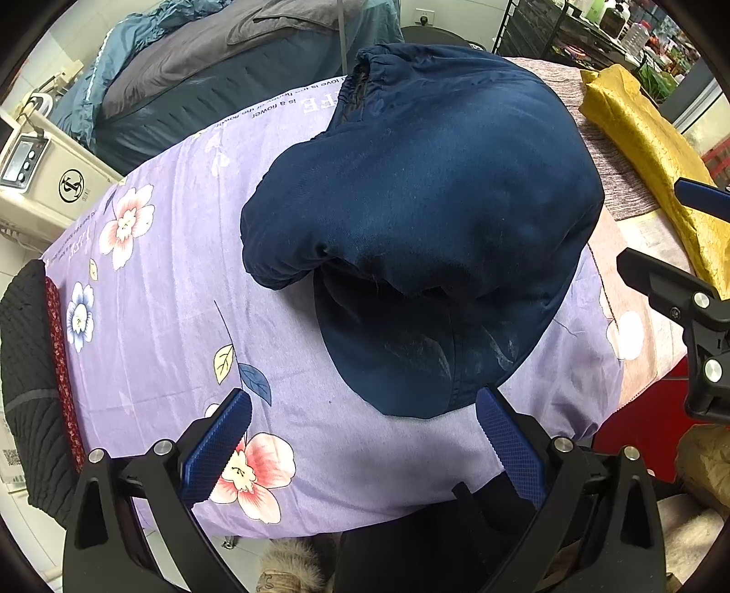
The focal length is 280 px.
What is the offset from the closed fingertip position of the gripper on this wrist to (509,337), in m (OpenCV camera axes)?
(0.123, -0.006, 0.086)

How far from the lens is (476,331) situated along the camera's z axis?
8.66 inches

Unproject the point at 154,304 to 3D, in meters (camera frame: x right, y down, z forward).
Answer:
(-0.306, 0.000, 0.328)

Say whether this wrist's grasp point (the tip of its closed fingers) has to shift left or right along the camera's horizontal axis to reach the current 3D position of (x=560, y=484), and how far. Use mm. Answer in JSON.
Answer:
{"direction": "right", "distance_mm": 50}

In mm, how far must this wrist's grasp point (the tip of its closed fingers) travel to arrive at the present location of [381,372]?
129

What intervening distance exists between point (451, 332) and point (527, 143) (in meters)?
0.16

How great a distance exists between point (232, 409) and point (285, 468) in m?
0.24

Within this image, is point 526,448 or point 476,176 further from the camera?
point 476,176

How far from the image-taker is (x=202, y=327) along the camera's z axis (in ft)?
1.03

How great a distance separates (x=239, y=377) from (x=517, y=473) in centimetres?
30.1

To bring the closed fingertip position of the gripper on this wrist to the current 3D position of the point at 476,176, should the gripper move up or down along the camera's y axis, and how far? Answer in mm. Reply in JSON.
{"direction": "up", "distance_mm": 84}

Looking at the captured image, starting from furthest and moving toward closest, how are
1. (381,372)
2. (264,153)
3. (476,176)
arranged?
(264,153)
(381,372)
(476,176)

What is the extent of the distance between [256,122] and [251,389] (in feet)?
1.32

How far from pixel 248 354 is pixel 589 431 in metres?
0.43

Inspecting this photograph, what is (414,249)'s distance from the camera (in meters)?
0.10

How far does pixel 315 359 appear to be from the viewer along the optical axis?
29.3 centimetres

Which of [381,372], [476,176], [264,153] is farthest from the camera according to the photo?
[264,153]

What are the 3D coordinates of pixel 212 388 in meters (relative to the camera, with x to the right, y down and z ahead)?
(-0.187, 0.104, 0.298)

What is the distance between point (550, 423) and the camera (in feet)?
0.81

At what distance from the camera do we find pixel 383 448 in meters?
0.27

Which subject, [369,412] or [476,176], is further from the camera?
[369,412]

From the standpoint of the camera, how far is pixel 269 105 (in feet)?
1.21

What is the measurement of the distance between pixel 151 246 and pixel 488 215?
0.46 m

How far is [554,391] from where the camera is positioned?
0.834 ft

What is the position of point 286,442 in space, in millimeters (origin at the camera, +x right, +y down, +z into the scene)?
(-87, 154, 278)

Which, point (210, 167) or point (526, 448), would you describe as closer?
point (526, 448)

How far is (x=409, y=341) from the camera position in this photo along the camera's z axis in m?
0.24
